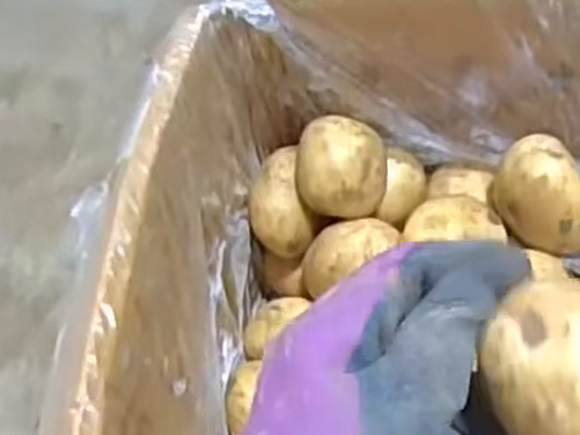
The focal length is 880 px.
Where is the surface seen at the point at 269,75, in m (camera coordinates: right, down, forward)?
(-0.013, -0.101, 0.657)

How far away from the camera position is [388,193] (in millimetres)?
693

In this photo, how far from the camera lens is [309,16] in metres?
0.619

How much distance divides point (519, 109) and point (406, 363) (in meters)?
0.440

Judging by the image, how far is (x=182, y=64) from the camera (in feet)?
1.915

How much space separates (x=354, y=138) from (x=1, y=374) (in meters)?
0.445

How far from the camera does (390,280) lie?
287mm

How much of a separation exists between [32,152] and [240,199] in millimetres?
416

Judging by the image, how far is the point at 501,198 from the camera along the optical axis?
661 mm

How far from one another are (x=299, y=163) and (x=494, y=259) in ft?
1.239

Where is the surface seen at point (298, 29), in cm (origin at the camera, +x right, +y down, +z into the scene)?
(0.7, -12.8, 62.3)

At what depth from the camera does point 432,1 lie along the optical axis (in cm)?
60.6

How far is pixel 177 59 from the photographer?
0.588 metres

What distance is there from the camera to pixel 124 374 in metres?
0.476

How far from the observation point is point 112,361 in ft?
1.544

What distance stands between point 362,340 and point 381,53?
39.3 centimetres

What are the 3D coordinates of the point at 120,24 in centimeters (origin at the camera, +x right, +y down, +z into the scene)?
(-20.5, -23.5, 115.2)

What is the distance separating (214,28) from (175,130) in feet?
0.277
